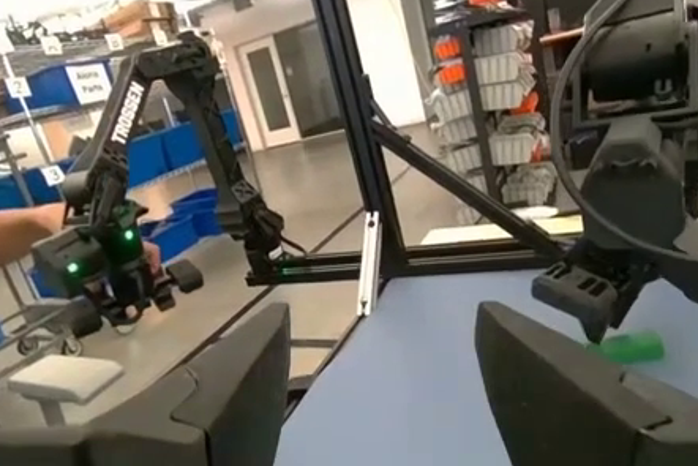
the small green block at (638, 348) distance along gripper axis (centimeters) ... 28.1
Wrist camera up/down from the gripper's centerline toward the small green block at (638, 348) ... down
hand lateral shift for the small green block at (638, 348) (centimeters; use signs: + is right) ... 25.4
